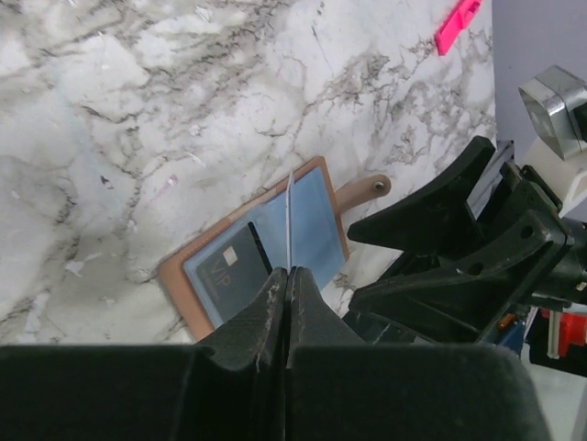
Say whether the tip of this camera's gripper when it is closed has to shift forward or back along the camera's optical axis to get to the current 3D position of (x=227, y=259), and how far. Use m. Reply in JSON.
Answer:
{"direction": "forward", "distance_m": 0.110}

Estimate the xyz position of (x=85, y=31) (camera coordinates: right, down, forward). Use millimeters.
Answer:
(-100, -91, 195)

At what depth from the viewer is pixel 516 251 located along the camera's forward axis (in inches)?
7.88

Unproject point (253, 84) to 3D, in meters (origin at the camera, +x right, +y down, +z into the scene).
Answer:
(-0.027, -0.092, 0.271)

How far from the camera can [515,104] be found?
0.62 metres

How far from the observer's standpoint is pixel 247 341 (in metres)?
0.08

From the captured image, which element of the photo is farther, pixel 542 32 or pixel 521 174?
pixel 542 32

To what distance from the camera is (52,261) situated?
0.649ft

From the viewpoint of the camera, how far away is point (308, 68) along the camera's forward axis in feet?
1.00

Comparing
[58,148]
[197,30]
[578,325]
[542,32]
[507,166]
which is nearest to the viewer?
[58,148]

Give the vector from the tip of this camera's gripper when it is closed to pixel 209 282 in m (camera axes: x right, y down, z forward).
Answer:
(-0.052, 0.018, 0.102)

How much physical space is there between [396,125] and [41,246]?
33.2 cm

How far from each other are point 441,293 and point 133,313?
0.595 ft

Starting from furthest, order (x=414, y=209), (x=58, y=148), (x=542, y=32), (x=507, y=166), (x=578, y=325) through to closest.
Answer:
(x=578, y=325) > (x=542, y=32) > (x=414, y=209) > (x=507, y=166) > (x=58, y=148)

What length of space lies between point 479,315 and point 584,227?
96mm

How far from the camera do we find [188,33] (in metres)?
0.23

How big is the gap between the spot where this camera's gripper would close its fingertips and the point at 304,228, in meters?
0.16

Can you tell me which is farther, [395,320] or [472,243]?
[472,243]

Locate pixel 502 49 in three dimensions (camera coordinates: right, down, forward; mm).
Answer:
(323, -265, 598)

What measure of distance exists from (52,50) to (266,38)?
135mm

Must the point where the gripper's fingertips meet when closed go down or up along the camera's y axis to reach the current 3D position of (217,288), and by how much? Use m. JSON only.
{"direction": "down", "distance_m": 0.023}

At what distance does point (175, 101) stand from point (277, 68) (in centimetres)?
8.6

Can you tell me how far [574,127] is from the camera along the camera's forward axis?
0.20 metres

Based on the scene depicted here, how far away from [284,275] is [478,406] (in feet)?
0.34

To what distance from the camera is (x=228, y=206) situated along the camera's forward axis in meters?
0.27

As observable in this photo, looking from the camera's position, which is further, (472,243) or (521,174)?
(472,243)

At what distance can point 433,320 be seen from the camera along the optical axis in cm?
24.6
